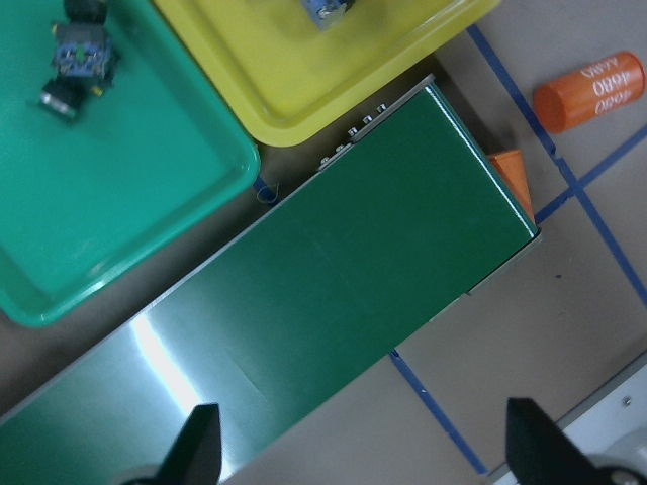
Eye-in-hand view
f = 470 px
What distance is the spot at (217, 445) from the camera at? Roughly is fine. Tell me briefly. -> The camera is 14 cm from the spot at (217, 445).
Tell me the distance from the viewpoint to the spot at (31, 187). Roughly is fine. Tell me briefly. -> Estimated at 40 cm.
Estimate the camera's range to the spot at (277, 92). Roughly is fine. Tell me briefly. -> It's about 41 cm away.
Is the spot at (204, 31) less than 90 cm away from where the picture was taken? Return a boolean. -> True
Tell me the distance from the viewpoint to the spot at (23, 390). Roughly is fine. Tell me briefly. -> It's about 42 cm away.
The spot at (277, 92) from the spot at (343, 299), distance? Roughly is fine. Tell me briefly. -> They're about 19 cm apart.
